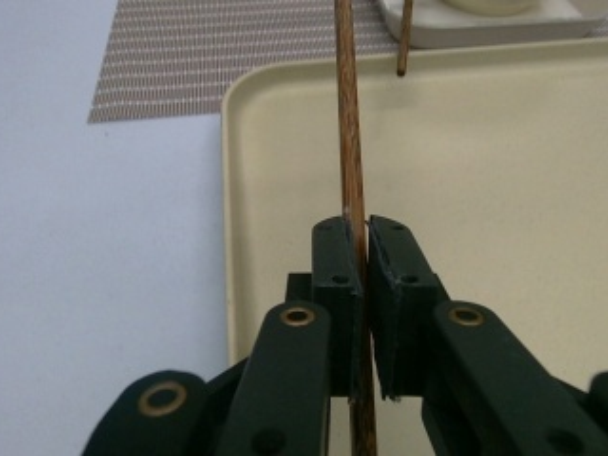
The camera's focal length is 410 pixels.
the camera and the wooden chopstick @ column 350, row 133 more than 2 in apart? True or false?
True
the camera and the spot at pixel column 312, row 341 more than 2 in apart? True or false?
True
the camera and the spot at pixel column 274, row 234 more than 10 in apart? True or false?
False
